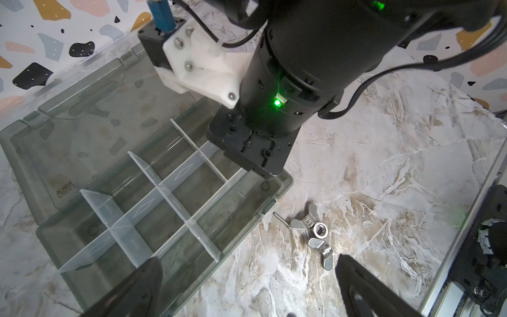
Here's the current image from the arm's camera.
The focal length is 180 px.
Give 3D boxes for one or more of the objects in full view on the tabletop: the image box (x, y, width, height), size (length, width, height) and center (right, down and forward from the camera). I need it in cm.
metal wing nut: [290, 203, 27, 27]; [5.4, 2.5, 1.7]; [8.5, 9.2, 29.0] cm

